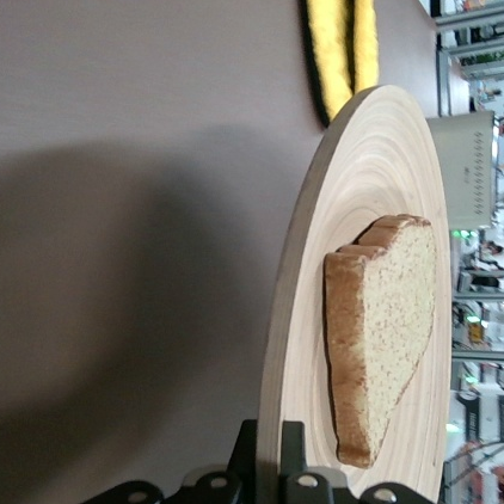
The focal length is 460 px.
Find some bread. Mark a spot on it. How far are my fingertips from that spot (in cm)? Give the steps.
Where the fingertips would meet: at (272, 465), depth ≈ 16.4 cm
Bread: at (379, 333), depth ≈ 22.6 cm
Forward = object depth - fingertip depth = 22.6 - 16.4 = 6.2 cm
Right of the fingertips ≈ 4.8 cm
Down from the fingertips ≈ -4.1 cm
Total distance = sqrt(forward^2 + right^2 + down^2) = sqrt(6.2^2 + 4.8^2 + (-4.1)^2) = 8.8 cm
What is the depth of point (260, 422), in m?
0.128
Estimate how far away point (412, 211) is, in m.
0.294
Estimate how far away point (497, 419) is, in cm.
109.3
